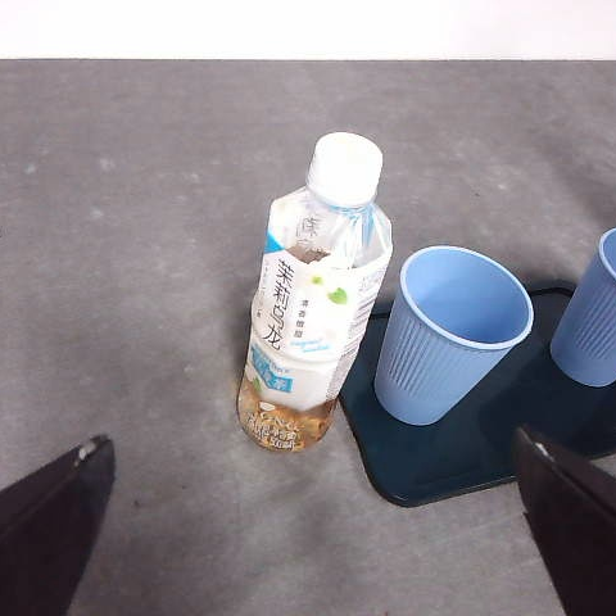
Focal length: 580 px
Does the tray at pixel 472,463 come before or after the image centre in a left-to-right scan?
after
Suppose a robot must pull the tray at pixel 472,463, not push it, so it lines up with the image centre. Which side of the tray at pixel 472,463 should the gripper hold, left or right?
left
